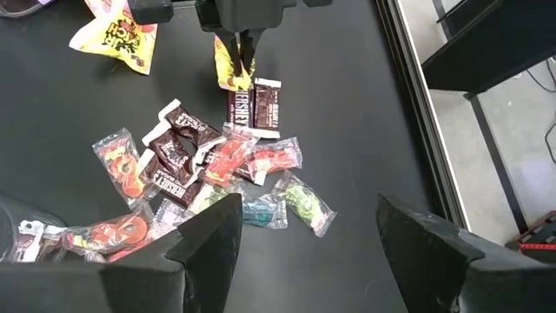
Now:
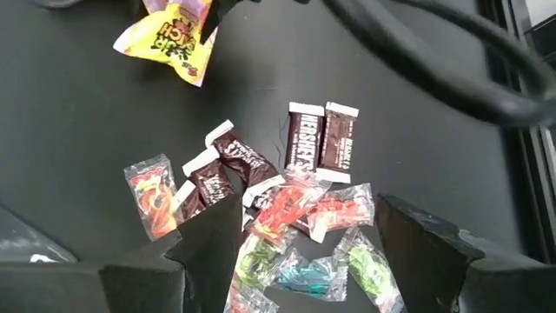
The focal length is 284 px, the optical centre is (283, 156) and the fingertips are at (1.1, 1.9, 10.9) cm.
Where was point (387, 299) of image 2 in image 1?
[318, 221]
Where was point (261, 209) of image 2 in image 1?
[210, 163]
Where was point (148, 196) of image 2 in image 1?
[116, 163]
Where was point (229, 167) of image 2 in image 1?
[181, 135]
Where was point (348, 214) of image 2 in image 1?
[280, 160]
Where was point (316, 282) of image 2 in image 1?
[261, 212]
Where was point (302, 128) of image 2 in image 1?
[237, 99]
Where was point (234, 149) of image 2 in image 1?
[183, 120]
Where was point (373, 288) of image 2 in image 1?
[308, 214]
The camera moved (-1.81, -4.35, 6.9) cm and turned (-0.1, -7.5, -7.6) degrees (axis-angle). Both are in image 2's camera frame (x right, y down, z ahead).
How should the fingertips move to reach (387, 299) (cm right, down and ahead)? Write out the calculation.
In image 1: (318, 221)
Lens distortion: small
Without the rotation = (318, 221) rotated by (0.1, 7.5, 7.6) degrees = (347, 229)
Shift in y = 229 - 299 = -70 px
Pixels from centre = 229 - 156 = 73 px
Depth = (focal length · move down - pixels from centre · move ahead) / shift = (284 · (-4.35) - 73 · 6.9) / (-70) = (-1235.4 - 503.7) / (-70) = -1739.1 / (-70) = 24.8 cm
Right of the camera ≈ 9.3 cm
Down from the camera ≈ 12.5 cm
From the fingertips = (right, down, depth) - fingertips = (9.3, 12.5, 24.8) - (1.1, 1.9, 10.9) = (8.2, 10.6, 13.9) cm
Between the fingers? no
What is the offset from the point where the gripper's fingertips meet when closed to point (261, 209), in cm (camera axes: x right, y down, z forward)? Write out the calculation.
In image 1: (210, 163)
Lens distortion: small
Without the rotation = (210, 163) rotated by (0.1, 7.5, 7.6) degrees = (248, 155)
Shift in y = 155 - 209 = -54 px
Pixels from centre = 155 - 156 = -1 px
Depth = (focal length · move down - pixels from centre · move ahead) / shift = (284 · (-4.35) - (-1) · 6.9) / (-54) = (-1235.4 - (-6.9)) / (-54) = -1228.5 / (-54) = 22.8 cm
Right of the camera = (x - centre x) · depth / focal length = (261 - 283) · 22.8 / 284 = -1.8 cm
Down from the camera = (y - centre y) · depth / focal length = (209 - 156) · 22.8 / 284 = 4.3 cm
From the fingertips = (right, down, depth) - fingertips = (-1.8, 4.3, 22.8) - (1.1, 1.9, 10.9) = (-2.9, 2.4, 11.9) cm
Between the fingers? no
